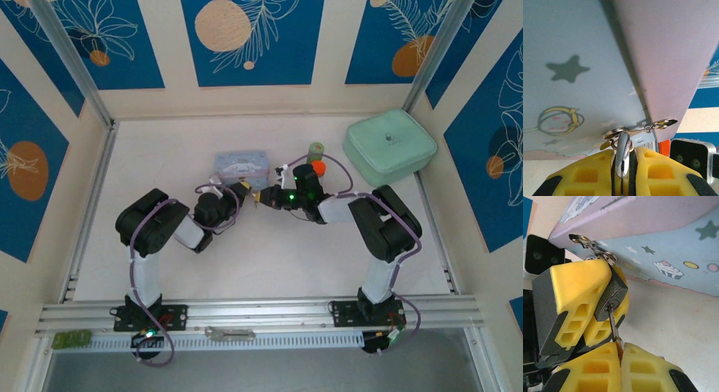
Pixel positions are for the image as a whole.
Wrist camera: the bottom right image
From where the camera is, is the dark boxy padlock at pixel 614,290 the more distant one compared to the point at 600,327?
no

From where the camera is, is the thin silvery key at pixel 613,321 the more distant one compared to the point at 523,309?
no

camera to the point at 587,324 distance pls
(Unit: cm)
Approximately 11.1 cm.

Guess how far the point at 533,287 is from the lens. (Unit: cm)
It's 12.3 cm away.

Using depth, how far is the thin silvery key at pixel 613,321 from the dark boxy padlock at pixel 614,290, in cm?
Roughly 2.0 cm in a straight line.

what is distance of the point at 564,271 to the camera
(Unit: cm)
The depth is 10.0 cm.

